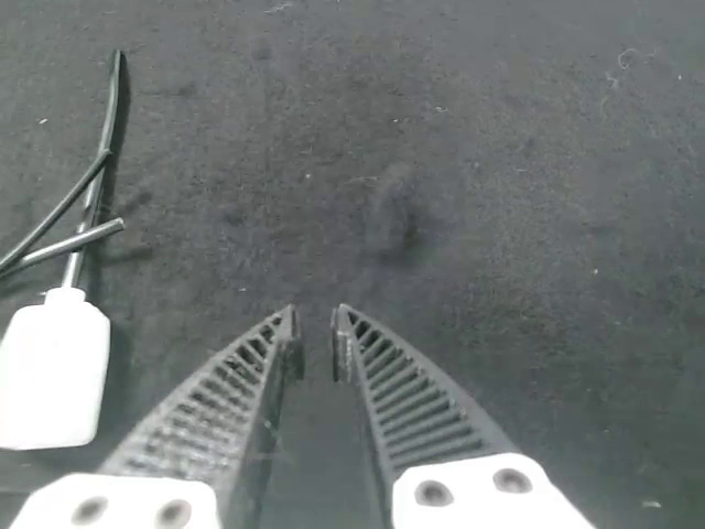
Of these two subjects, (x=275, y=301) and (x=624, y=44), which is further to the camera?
(x=624, y=44)

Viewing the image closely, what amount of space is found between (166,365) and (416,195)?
4.74 inches

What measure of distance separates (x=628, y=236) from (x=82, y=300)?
8.47 inches

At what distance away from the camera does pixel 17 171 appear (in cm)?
22.8

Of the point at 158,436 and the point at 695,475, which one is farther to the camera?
the point at 695,475

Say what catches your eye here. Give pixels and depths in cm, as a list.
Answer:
- necked block (54, 376): 17.6 cm

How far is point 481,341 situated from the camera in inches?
7.35

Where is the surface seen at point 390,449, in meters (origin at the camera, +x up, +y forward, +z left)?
(-0.035, 0.091, -0.008)

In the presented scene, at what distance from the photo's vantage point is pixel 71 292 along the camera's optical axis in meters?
0.197

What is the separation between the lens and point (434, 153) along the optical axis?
0.713ft

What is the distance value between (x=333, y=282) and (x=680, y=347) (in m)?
0.129

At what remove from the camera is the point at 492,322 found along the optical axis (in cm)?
18.9

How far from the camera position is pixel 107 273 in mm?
206

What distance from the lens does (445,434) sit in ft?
0.306

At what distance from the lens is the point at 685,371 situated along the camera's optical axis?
0.584ft

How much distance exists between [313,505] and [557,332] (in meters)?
0.107

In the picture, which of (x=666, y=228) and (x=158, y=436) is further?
(x=666, y=228)

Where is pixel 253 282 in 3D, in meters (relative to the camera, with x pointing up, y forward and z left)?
(-0.010, 0.201, 0.037)
